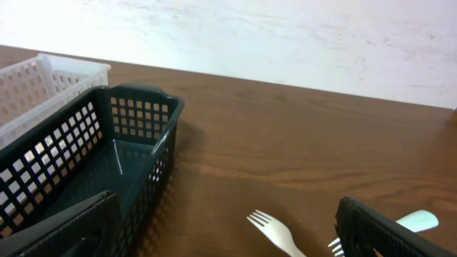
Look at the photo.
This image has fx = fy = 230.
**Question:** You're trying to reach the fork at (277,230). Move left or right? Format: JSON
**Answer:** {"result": "right"}

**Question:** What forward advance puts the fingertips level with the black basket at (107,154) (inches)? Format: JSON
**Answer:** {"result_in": 8.1}

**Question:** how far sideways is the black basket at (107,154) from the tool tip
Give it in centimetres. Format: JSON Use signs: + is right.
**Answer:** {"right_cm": -16.8}

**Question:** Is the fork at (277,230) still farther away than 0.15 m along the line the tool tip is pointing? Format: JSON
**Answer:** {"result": false}

